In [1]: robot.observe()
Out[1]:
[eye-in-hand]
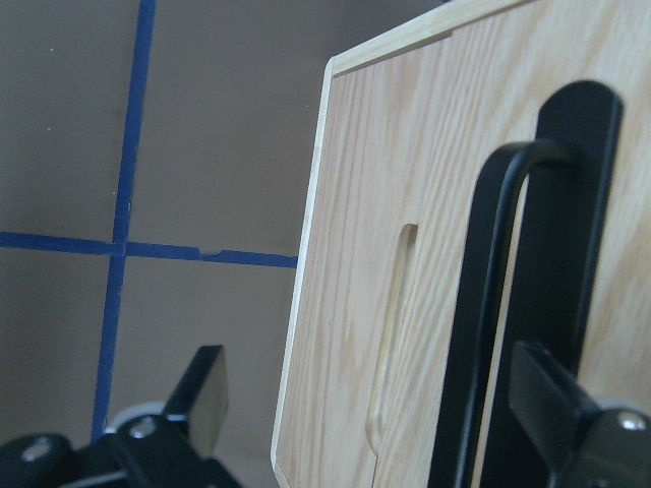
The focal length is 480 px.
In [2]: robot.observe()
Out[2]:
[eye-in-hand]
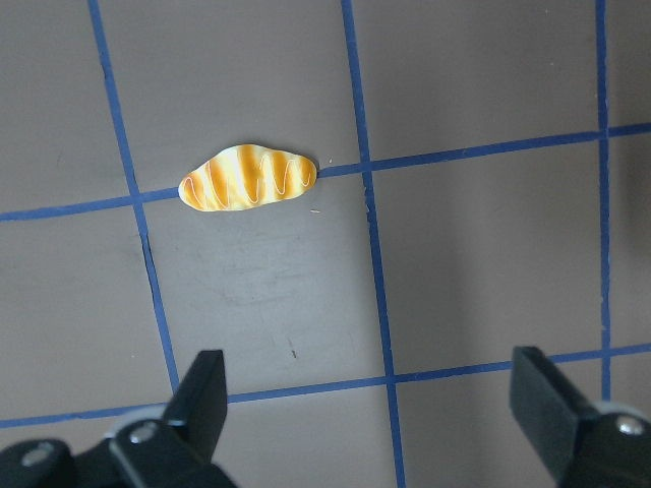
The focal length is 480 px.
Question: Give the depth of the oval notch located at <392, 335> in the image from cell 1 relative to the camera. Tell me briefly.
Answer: 249 millimetres from the camera.

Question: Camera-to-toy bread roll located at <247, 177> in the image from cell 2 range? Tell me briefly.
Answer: 453 millimetres.

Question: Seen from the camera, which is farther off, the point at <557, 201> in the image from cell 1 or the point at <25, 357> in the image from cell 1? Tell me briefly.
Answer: The point at <25, 357> in the image from cell 1.

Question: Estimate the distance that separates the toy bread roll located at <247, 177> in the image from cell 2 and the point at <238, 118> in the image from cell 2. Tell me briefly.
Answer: About 66 millimetres apart.

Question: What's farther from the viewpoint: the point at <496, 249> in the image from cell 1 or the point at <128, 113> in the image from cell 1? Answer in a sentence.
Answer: The point at <128, 113> in the image from cell 1 lies farther out.

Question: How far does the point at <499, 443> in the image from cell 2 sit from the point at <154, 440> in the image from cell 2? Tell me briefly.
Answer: Close to 543 millimetres.

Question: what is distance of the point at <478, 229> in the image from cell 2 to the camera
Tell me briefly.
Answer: About 497 millimetres from the camera.

